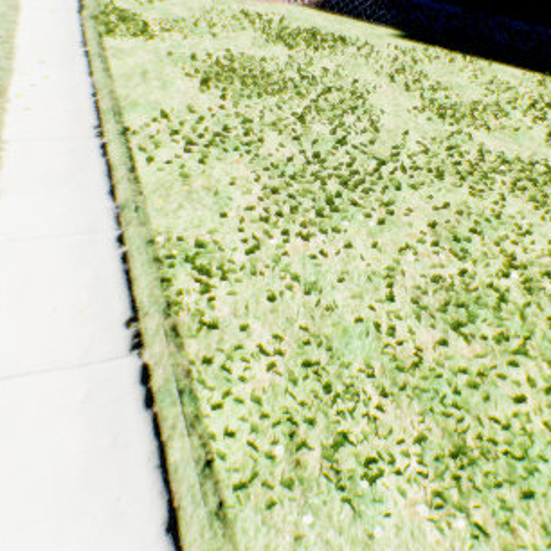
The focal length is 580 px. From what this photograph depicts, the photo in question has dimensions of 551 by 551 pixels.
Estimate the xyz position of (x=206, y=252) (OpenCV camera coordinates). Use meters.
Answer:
(-0.70, -0.29, 6.23)

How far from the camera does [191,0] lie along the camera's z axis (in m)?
15.5

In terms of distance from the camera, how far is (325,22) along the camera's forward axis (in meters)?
15.6

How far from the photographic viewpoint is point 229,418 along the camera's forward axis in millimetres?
4696

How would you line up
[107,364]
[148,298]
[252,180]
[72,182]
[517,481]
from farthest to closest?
[252,180] → [72,182] → [148,298] → [107,364] → [517,481]

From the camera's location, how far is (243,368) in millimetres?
5056

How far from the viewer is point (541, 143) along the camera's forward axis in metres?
9.98

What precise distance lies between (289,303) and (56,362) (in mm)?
2038

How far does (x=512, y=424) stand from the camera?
486cm

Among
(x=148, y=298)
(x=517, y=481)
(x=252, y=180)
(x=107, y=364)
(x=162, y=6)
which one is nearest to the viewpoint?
(x=517, y=481)

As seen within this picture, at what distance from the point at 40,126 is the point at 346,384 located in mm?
5594

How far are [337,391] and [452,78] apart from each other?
1024 cm

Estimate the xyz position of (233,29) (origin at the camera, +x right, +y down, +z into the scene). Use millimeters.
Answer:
(-1054, -6040, 13460)

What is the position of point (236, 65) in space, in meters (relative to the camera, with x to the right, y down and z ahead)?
(-0.80, -4.32, 11.38)

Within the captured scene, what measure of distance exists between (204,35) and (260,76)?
9.23ft

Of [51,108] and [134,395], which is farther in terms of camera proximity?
[51,108]

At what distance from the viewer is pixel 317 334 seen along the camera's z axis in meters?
5.39

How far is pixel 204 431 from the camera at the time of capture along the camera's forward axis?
15.0 feet

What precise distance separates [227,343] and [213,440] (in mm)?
960

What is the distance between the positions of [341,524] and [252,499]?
0.60 metres

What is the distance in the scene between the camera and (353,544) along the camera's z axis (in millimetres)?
4031

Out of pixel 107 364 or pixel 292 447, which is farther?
pixel 107 364

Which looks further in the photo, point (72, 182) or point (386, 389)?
point (72, 182)
